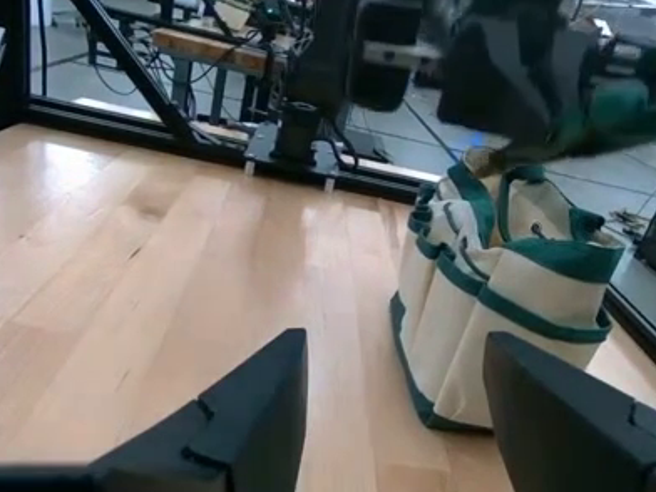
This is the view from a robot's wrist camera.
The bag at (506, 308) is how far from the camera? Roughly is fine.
about 30cm
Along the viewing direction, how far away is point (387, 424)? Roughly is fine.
about 33cm
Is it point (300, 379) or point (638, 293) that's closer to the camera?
point (300, 379)
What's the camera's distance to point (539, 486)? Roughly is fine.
about 8cm
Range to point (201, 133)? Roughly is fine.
about 73cm
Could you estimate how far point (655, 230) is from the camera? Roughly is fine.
about 309cm
